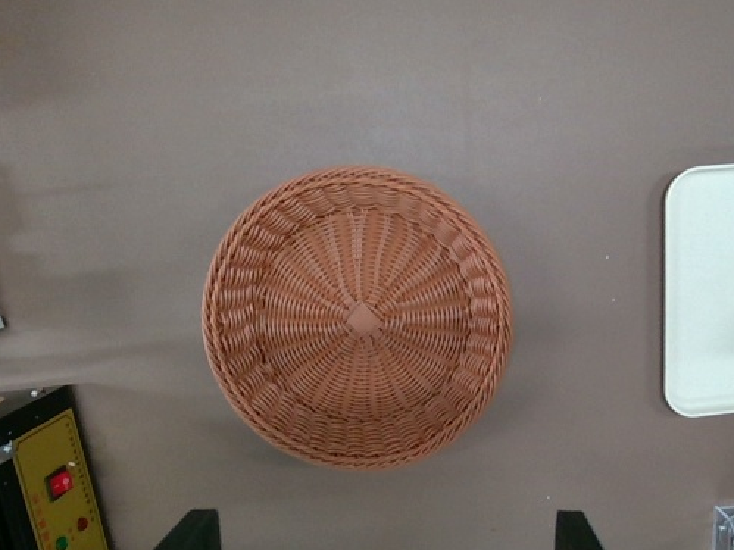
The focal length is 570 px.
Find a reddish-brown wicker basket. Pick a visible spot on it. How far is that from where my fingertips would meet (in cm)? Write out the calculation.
Where the fingertips would meet: at (392, 519), depth: about 16.3 cm
Reddish-brown wicker basket: at (358, 315), depth: about 58.3 cm
Ahead = object depth - fingertip depth = 58.3 - 16.3 = 42.0 cm
Right of the fingertips: about -6.6 cm
Down from the fingertips: about -7.4 cm
Straight-line distance = sqrt(ahead^2 + right^2 + down^2) = sqrt(42.0^2 + (-6.6)^2 + (-7.4)^2) = 43.2 cm
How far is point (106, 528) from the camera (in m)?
0.632
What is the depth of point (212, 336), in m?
0.536
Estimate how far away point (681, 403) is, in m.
0.625
